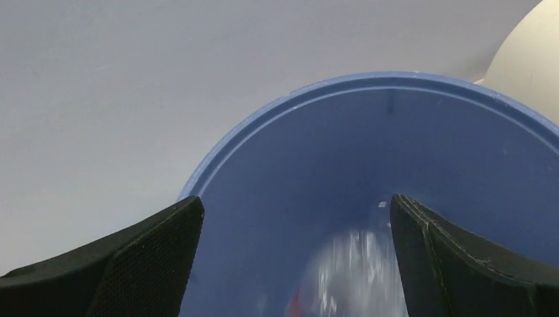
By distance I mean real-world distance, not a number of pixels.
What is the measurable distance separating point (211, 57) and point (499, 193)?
27.9 centimetres

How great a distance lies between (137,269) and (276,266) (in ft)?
0.707

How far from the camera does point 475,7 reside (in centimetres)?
44.5

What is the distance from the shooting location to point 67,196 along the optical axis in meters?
0.432

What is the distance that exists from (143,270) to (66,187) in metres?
0.375

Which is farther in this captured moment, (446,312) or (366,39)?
(366,39)

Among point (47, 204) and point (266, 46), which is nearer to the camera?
point (266, 46)

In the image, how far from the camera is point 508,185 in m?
0.230

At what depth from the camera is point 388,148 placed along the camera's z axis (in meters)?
0.282

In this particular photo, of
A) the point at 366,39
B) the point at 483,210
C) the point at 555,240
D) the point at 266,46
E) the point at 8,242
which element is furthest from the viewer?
the point at 8,242

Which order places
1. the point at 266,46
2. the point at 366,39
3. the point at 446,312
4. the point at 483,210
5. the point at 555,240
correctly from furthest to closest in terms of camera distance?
the point at 366,39
the point at 266,46
the point at 483,210
the point at 555,240
the point at 446,312

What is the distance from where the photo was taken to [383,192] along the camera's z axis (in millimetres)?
321

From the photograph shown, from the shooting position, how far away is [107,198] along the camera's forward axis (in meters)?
0.459

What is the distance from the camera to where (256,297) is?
0.275 meters

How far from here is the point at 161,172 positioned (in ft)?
1.508

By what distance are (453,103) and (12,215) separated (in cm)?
45.9

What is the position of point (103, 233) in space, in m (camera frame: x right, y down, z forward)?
(-0.231, 0.099, 0.505)

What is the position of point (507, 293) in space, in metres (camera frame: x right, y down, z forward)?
(0.040, 0.024, 0.061)

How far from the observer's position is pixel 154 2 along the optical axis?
307mm

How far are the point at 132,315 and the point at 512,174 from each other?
0.753ft

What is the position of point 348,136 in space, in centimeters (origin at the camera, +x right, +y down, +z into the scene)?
(5.3, -1.7, 27.5)

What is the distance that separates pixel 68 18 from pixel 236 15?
13.3 cm
